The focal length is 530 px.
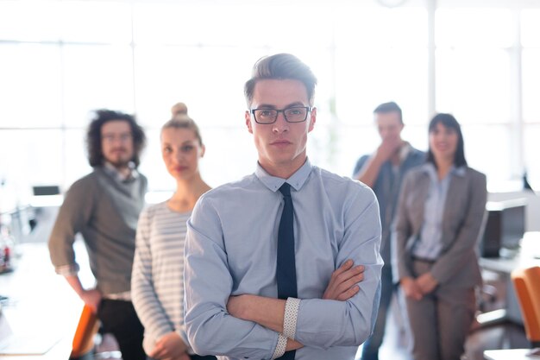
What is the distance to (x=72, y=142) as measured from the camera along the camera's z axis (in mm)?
8492

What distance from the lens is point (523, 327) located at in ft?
16.1

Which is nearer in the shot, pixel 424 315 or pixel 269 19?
pixel 424 315

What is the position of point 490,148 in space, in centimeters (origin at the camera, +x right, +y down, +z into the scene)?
(399, -58, 962)

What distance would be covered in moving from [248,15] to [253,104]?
7606 mm

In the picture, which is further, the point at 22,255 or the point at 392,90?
the point at 392,90

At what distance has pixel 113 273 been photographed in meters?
2.64

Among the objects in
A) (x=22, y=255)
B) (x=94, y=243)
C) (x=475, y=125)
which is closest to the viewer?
(x=94, y=243)

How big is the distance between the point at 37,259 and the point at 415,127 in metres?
6.58

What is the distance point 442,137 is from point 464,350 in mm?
1255

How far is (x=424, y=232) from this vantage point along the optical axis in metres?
3.21

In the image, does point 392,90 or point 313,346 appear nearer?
point 313,346

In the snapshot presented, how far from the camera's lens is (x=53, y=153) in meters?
8.48

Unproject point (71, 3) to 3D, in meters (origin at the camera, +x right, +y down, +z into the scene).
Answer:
(-2.97, -2.63, 7.93)

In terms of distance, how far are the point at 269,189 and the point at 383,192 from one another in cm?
198

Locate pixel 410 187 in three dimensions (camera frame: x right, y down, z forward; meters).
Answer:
(0.87, 0.05, 3.30)

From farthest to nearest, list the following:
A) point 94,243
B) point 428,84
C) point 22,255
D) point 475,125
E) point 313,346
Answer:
point 475,125
point 428,84
point 22,255
point 94,243
point 313,346

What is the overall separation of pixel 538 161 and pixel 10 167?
9.17 m

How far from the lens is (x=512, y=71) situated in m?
9.65

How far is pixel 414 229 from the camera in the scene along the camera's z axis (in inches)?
128

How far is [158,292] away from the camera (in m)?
2.17

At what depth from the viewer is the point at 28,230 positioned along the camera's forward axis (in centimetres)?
516

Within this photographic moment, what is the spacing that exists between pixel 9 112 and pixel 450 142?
7.16 metres
